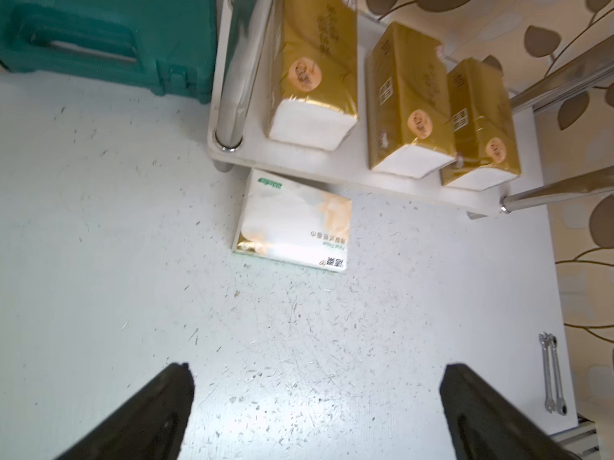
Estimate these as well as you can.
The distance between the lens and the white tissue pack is 301 mm.
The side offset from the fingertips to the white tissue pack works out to 27 mm left.
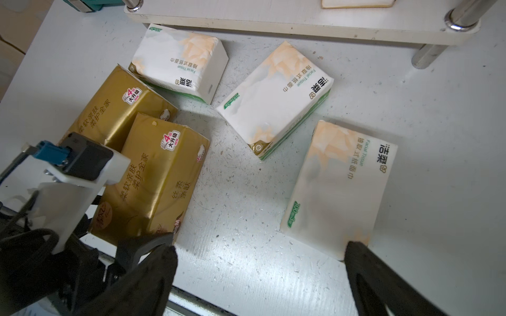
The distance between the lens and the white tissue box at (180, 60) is 274 mm.
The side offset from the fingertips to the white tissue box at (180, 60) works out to 122 mm left.
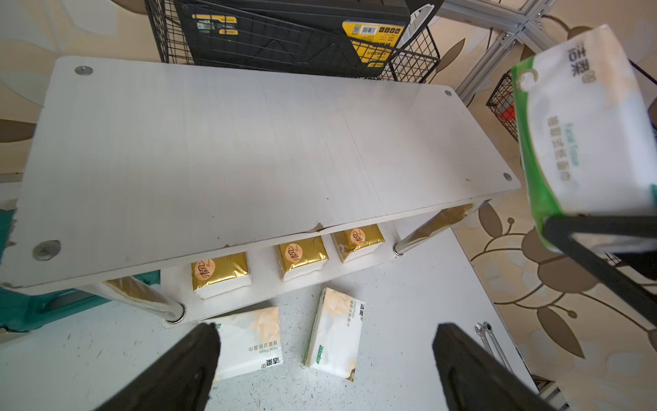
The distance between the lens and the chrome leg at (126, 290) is 211 mm.
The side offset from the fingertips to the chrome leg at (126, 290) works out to 185 mm left.
